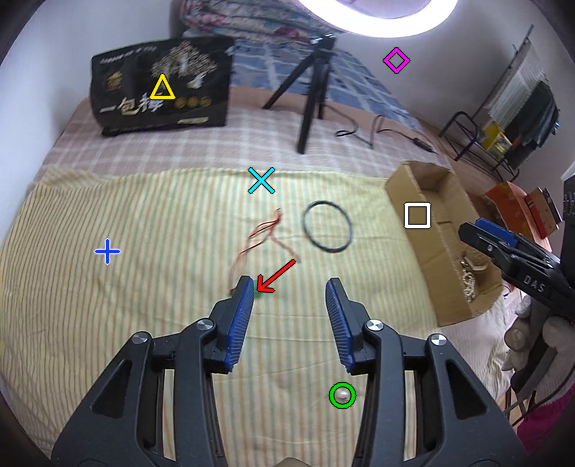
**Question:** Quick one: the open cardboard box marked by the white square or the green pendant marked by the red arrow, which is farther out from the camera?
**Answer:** open cardboard box

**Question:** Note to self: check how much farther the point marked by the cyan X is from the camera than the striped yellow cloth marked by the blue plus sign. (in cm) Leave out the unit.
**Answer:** 10.6

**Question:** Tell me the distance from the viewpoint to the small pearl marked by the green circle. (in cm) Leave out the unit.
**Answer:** 17.3

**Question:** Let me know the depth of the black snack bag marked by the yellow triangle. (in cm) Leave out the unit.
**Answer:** 23.9

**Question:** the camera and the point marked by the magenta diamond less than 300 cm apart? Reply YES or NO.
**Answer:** YES

